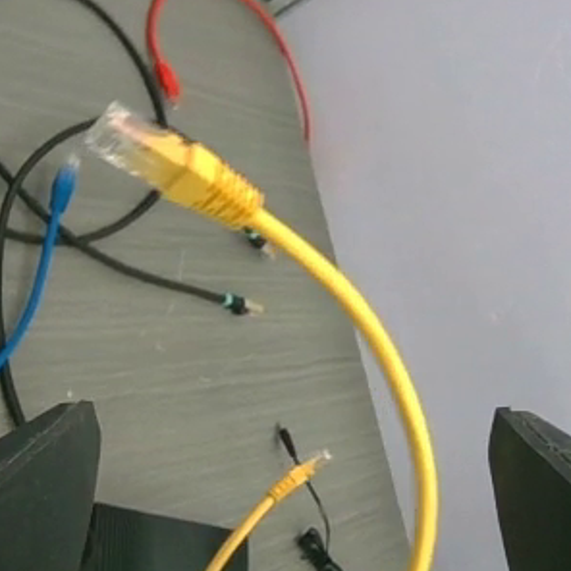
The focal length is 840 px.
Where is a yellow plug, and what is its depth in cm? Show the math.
Location: (151, 151)
Edge pixels: (98, 118), (256, 215)
Size in the image = √((256 - 98)² + (215 - 118)²) = 185 px
True size ≈ 4.3 cm
Distance from the camera = focal length · true size / size in the image = 840 · 4.3 / 185 = 19.5 cm
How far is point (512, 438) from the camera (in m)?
0.14
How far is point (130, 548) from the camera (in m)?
0.52
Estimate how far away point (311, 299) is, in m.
0.82
